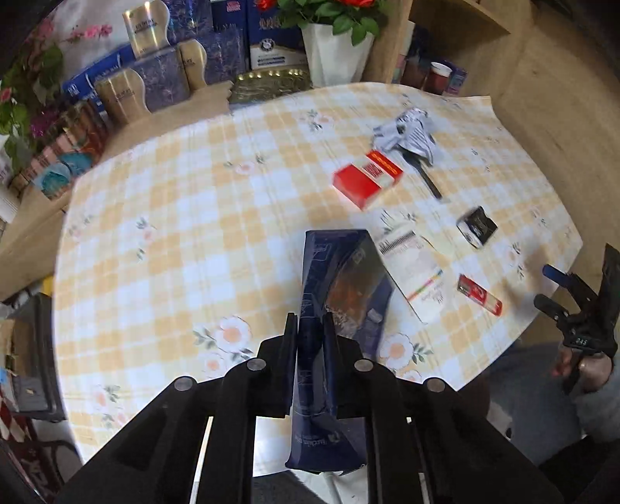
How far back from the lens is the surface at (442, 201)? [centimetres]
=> 31.6 centimetres
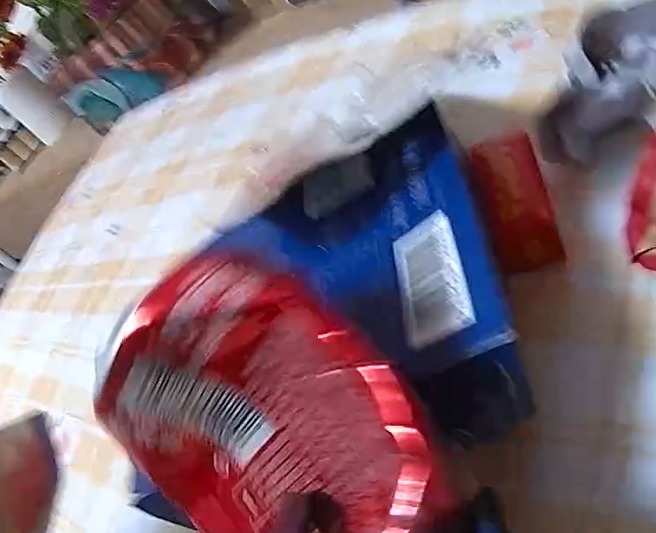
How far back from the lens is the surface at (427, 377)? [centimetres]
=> 12.8 centimetres
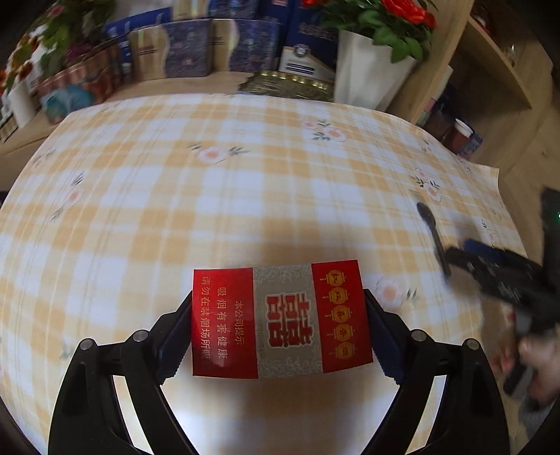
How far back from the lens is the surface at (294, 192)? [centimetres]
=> 20.2 centimetres
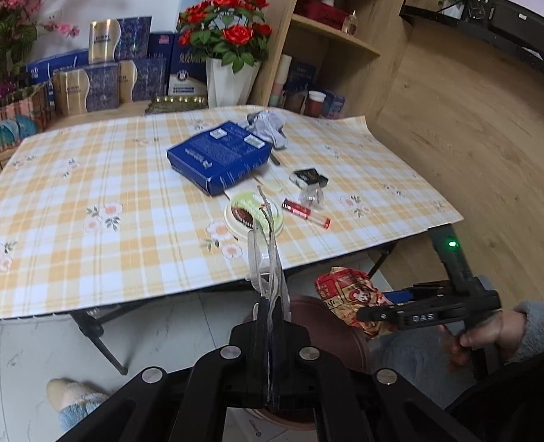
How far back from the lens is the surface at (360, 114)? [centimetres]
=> 93.1 centimetres
